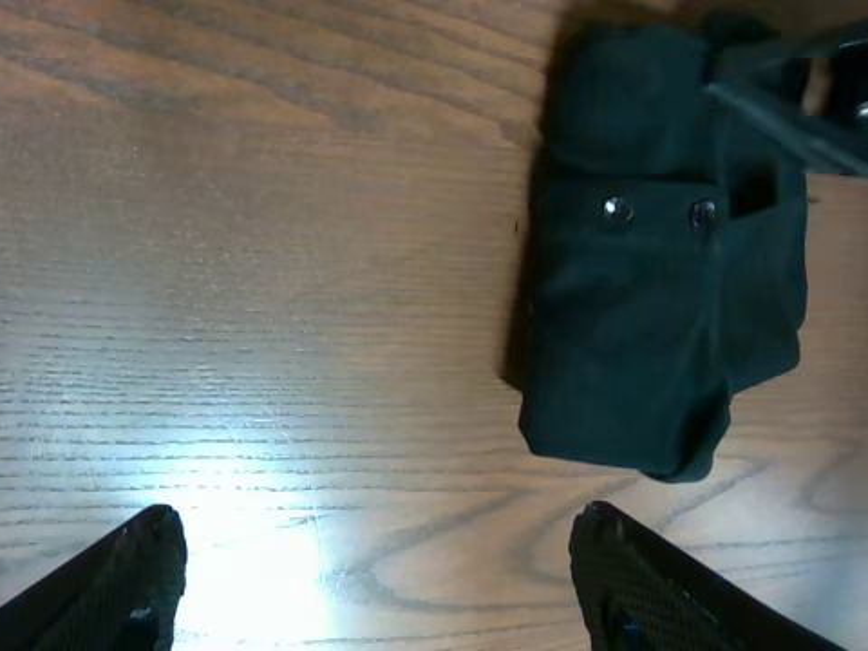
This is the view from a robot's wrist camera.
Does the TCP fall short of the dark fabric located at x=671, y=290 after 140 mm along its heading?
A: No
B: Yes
B
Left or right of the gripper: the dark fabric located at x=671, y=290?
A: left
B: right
B
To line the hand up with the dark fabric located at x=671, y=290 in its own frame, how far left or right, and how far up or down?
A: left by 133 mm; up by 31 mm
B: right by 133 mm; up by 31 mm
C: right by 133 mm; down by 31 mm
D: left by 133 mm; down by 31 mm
C
